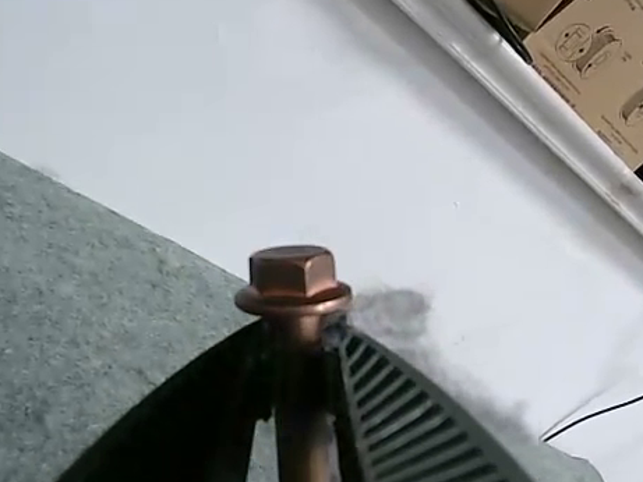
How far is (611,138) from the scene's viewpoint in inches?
20.91

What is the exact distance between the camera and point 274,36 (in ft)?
1.401

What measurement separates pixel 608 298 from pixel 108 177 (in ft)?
1.611

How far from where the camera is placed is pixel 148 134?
43.5 cm

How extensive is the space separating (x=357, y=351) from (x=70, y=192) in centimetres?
37.3

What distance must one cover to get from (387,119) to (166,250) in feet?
0.629

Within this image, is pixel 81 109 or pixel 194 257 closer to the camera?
pixel 81 109

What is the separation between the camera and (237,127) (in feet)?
1.473

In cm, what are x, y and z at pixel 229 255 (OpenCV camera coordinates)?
(-7.3, 1.2, 49.8)

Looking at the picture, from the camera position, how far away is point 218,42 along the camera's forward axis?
0.419m

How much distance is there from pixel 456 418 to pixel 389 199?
42.6 cm

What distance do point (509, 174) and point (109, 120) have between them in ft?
1.053

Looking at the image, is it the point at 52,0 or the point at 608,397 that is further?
the point at 608,397

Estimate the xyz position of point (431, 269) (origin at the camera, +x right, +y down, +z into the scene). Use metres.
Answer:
(0.098, 0.025, 0.560)

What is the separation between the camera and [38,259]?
350 mm

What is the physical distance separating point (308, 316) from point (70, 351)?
0.772 ft

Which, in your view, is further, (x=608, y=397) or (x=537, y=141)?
(x=608, y=397)

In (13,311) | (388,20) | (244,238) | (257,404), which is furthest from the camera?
(244,238)

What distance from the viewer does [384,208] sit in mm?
515

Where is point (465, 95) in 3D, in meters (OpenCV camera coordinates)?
(0.110, -0.112, 0.487)

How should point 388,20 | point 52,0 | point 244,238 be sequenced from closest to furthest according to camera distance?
point 52,0 < point 388,20 < point 244,238

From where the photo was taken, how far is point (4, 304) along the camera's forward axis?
30.5 cm

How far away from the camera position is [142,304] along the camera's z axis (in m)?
0.386
